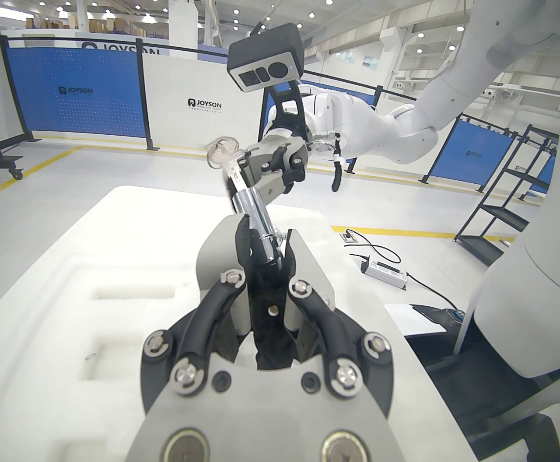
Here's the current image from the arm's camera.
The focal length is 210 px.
**Question:** Taking 400 centimeters as the threshold, is the surface at [203, 78] beyond it from the camera?
A: No
B: Yes
**Answer:** A

**Question:** What is the distance between the camera and the surface at [118, 203]?
A: 6.4 centimeters
B: 48.7 centimeters
C: 24.8 centimeters
D: 12.6 centimeters
**Answer:** B

**Question:** which one closer to camera, the surface at [93, 220] or the surface at [64, 250]?
A: the surface at [64, 250]
B: the surface at [93, 220]
**Answer:** A

**Question:** What's the length of the vector from the surface at [324, 51] to the surface at [203, 78]?
A: 117.8 centimeters
B: 388.5 centimeters
C: 213.9 centimeters
D: 64.8 centimeters
**Answer:** B

**Question:** Can you tell if the surface at [151, 293] is more than 20 centimeters away from the camera?
A: Yes
B: No
**Answer:** A

**Question:** Give me the depth of the surface at [324, 51].
A: 220.4 centimeters
B: 463.4 centimeters
**Answer:** B

**Question:** Checking: how far is the surface at [376, 21] from my camera right now?
A: 587.3 centimeters
B: 385.6 centimeters
C: 253.2 centimeters
**Answer:** B

**Question:** How far off is the surface at [151, 293] from the surface at [64, 250]?
A: 41.1 centimeters
B: 20.0 centimeters
**Answer:** B

